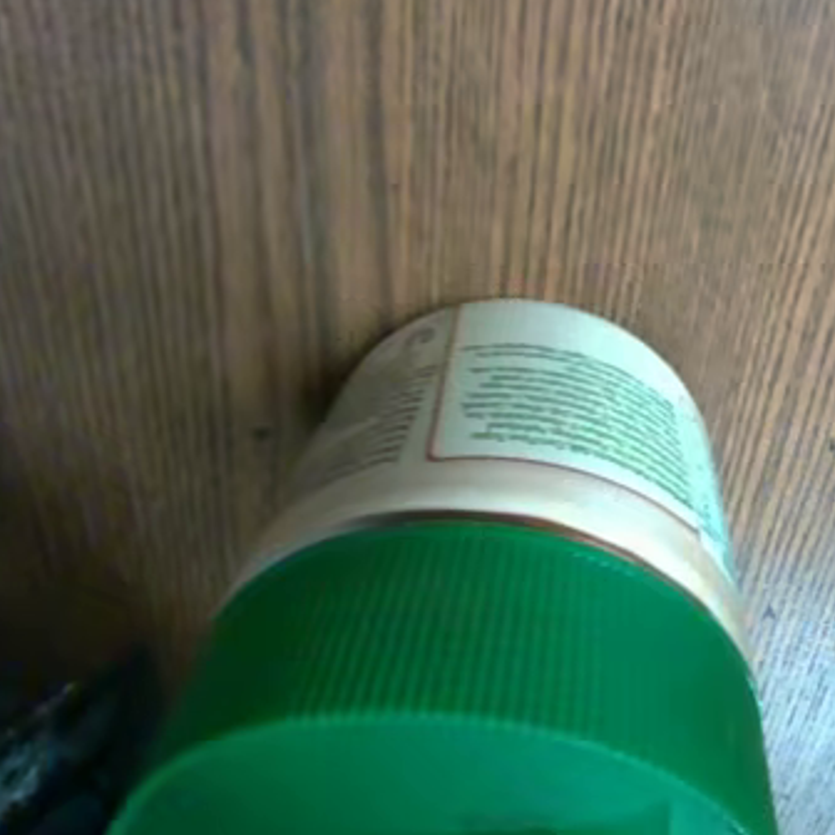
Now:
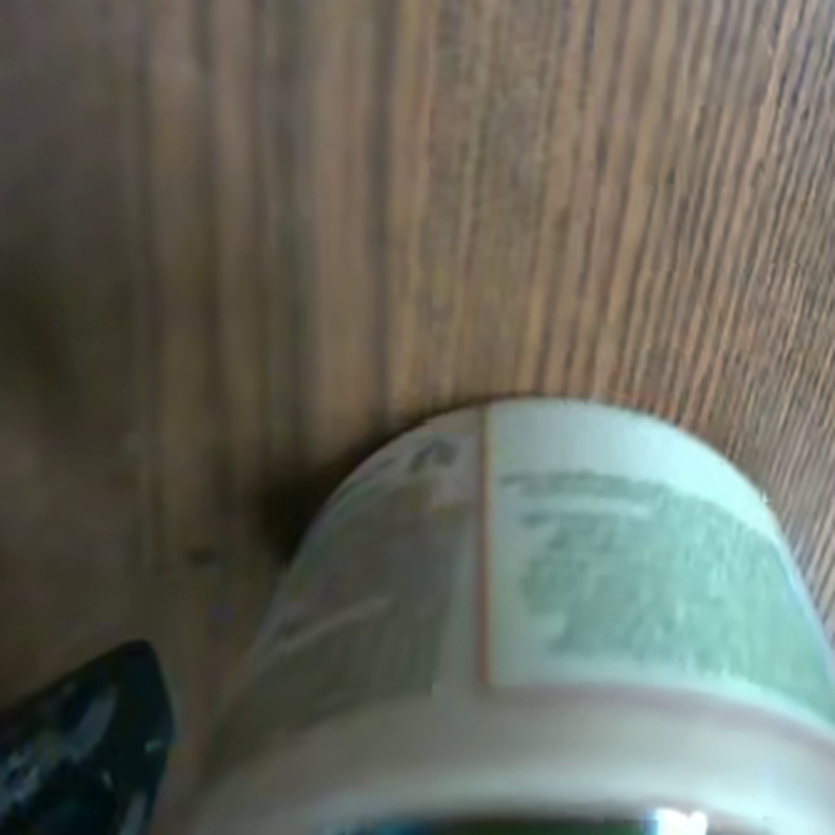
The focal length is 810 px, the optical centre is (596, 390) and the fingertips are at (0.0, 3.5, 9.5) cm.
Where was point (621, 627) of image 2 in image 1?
[523, 428]
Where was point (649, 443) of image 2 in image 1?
[578, 328]
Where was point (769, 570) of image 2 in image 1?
[654, 413]
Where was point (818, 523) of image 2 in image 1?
[731, 400]
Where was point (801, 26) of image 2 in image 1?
[680, 7]
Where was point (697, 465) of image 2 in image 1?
[614, 345]
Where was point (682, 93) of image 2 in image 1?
[594, 63]
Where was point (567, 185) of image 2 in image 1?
[514, 137]
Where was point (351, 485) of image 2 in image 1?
[364, 364]
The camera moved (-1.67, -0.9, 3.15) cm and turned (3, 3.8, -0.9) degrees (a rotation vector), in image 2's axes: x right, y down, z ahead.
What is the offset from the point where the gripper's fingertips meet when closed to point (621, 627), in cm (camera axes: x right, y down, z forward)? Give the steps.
In image 1: (523, 428)
Lens distortion: small
Corrected for the turn = (523, 428) rotated by (-3, -3.8, 0.9) degrees = (467, 470)
Disparity in y = 470 − 627 = -157 px
Pixels from centre = 470 − 390 = 80 px
Depth = (focal length × move down − pixels from centre × move ahead) ÷ disparity = (810 × (-0.9) − 80 × 3.15) ÷ (-157) = (-729 − 252) ÷ (-157) = -981 ÷ (-157) = 6.2 cm
Right of the camera = (x − centre x) × depth ÷ focal length = (621 − 596) × 6.2 ÷ 810 = 0.2 cm
Down from the camera = (y − centre y) × depth ÷ focal length = (627 − 390) × 6.2 ÷ 810 = 1.8 cm
Offset = (right, down, depth) − fingertips = (0.2, 1.8, 6.2) − (0.0, 3.5, 9.5) = (0.2, -1.7, -3.3) cm
Is that point where the fingertips would close? no
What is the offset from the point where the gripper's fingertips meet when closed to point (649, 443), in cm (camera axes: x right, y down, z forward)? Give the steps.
In image 1: (578, 328)
Lens distortion: small
Corrected for the turn = (578, 328) rotated by (-3, -3.8, 0.9) degrees = (525, 370)
Disparity in x = 525 − 649 = -124 px
Pixels from centre = 525 − 596 = -71 px
Depth = (focal length × move right − pixels from centre × move ahead) ÷ disparity = (810 × (-1.67) − (-71) × 3.15) ÷ (-124) = (-1352.7 − (-223.65)) ÷ (-124) = -1129.05 ÷ (-124) = 9.1 cm
Right of the camera = (x − centre x) × depth ÷ focal length = (649 − 596) × 9.1 ÷ 810 = 0.6 cm
Down from the camera = (y − centre y) × depth ÷ focal length = (443 − 390) × 9.1 ÷ 810 = 0.6 cm
Offset = (right, down, depth) − fingertips = (0.6, 0.6, 9.1) − (0.0, 3.5, 9.5) = (0.6, -2.9, -0.4) cm
Is that point where the fingertips would close? no
